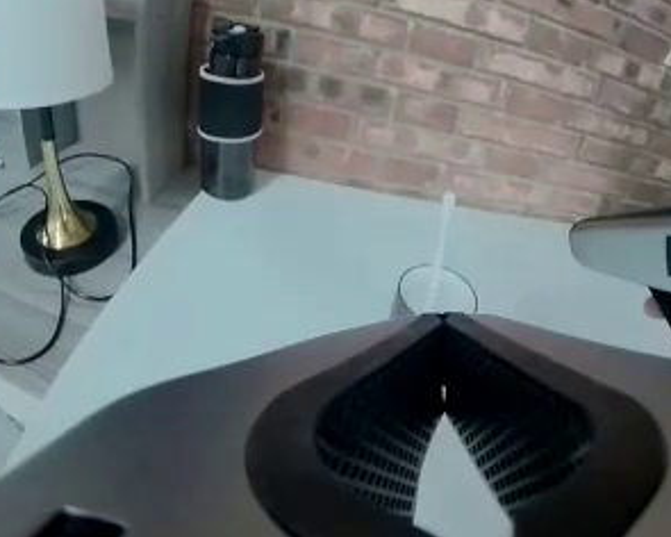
Prompt: Range to the surface at (315, 253)?
Response: Its depth is about 477 mm.

Prompt: Range to the surface at (271, 78)?
Response: Its depth is about 497 mm.

Prompt: Range to the surface at (217, 340)?
Response: Its depth is about 367 mm.

Prompt: Range to the surface at (324, 174)?
Response: Its depth is about 597 mm.

Prompt: Range to the surface at (594, 69)?
Response: Its depth is about 391 mm.

Prompt: Range to the surface at (465, 126)?
Response: Its depth is about 502 mm.

Prompt: How far into the scene is the surface at (601, 372), counting from the camera?
Response: It's 60 mm away.

